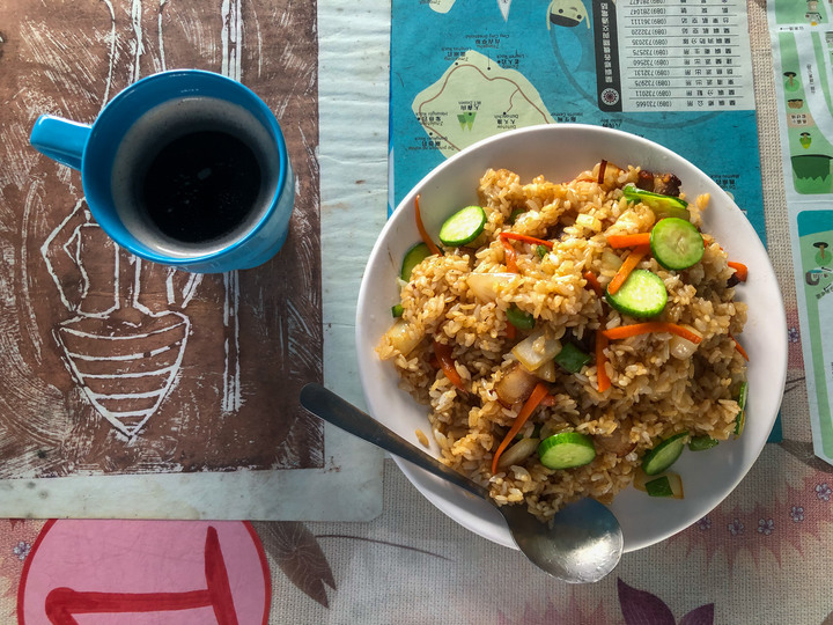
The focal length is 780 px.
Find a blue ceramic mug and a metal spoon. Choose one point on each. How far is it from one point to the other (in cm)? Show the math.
Blue ceramic mug: pixel (183, 171), depth: about 40.1 cm
Metal spoon: pixel (539, 542), depth: about 39.4 cm
Gap in the image plane: about 26.3 cm
Depth gap = 40.1 - 39.4 = 0.7 cm
Distance = sqrt(gap in the image plane^2 + depth gap^2) = sqrt(26.3^2 + 0.7^2) = 26.3 cm
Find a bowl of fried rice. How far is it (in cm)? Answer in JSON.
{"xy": [575, 332], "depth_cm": 36.8}
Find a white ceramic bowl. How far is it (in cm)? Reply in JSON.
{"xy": [565, 166], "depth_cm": 41.7}
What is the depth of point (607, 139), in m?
0.403
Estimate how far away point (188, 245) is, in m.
0.395
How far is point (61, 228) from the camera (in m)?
0.472
